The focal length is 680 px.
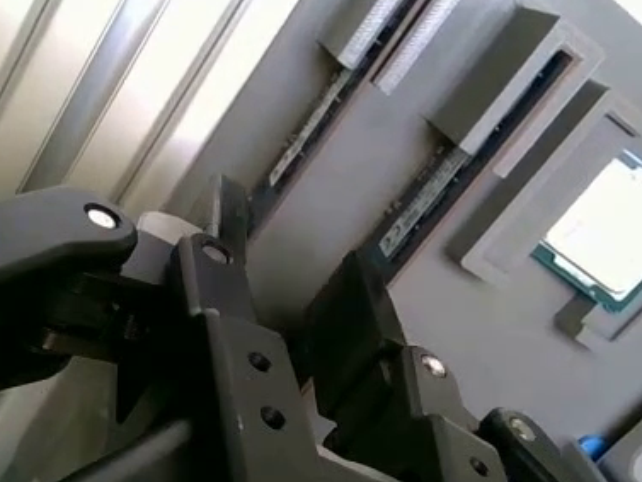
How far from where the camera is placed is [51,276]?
0.094 metres

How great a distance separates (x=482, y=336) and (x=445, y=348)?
0.012 metres

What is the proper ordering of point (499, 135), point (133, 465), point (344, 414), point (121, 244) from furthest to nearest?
point (499, 135), point (344, 414), point (121, 244), point (133, 465)

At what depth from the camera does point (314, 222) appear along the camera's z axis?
188mm

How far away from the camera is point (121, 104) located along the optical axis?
171 mm

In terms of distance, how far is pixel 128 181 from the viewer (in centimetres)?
18.0

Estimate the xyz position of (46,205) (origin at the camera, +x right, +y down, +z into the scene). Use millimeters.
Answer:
(-42, -6, 101)

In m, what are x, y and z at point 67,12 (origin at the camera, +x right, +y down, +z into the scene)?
(-0.062, -0.056, 0.161)

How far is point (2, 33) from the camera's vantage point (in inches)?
6.30

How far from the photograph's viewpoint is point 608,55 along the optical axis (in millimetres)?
181

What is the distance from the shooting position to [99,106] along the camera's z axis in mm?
171

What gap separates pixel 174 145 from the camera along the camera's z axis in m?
0.178

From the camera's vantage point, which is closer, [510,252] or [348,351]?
[348,351]

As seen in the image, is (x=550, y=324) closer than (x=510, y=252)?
No

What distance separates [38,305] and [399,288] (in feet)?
0.406

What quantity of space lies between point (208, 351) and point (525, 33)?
11.6cm

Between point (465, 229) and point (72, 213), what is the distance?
11.9 centimetres

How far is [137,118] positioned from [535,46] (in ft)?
0.320

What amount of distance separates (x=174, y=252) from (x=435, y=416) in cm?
5.2

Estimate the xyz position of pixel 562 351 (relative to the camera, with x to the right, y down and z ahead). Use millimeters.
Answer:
(76, 35, 220)

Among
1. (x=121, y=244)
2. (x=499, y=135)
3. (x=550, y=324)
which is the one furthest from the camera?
(x=550, y=324)

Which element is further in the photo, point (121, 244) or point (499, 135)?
point (499, 135)

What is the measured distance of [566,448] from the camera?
0.236 m
